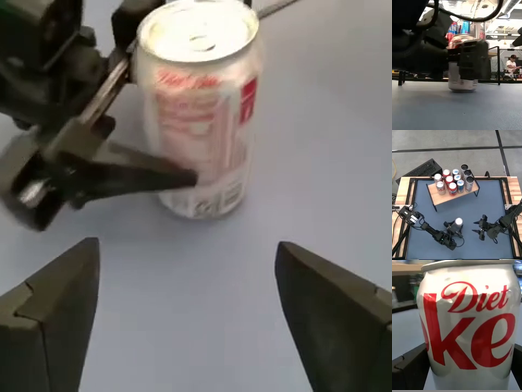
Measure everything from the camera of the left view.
How far must the end effector travel sideways and vertically to aim directly at the can seen at x=200, y=109? Use a full sentence. -> Lining up the fingers on the can seen at x=200, y=109 means moving them 0.9 centimetres right and 3.7 centimetres up.
Estimate the camera's range to the can seen at x=200, y=109. Use a full sentence. -> From the viewpoint of this photo, the can seen at x=200, y=109 is 16.6 centimetres away.
